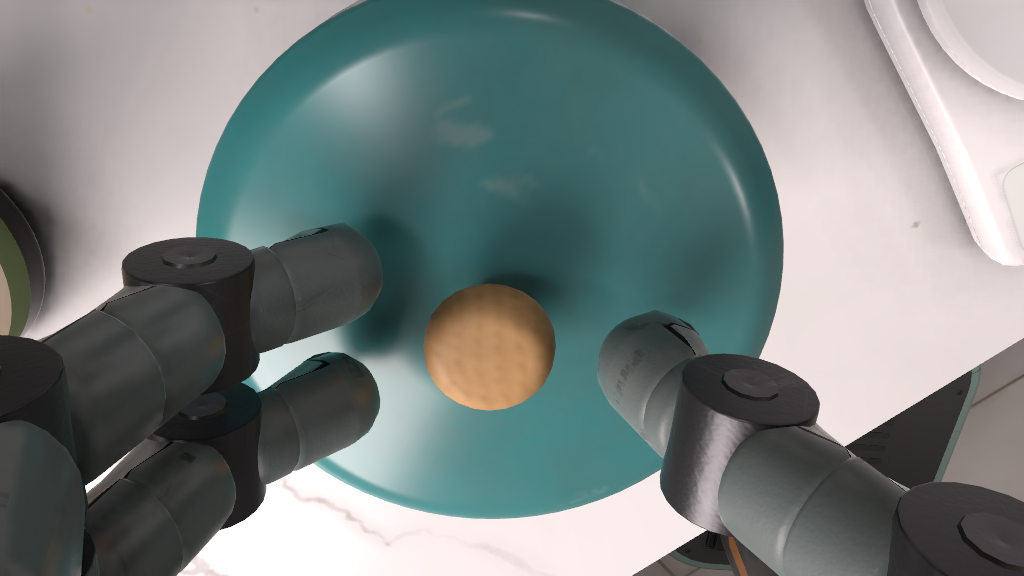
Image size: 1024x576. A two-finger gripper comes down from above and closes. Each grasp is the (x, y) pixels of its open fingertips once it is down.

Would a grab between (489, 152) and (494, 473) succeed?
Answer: Yes

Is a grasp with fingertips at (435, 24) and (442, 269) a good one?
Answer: No

